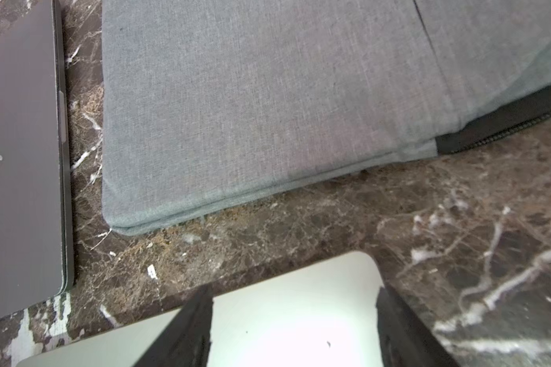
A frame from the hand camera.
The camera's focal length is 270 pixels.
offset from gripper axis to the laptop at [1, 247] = Left by 28 cm, down by 10 cm.
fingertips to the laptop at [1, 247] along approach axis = 12 cm.
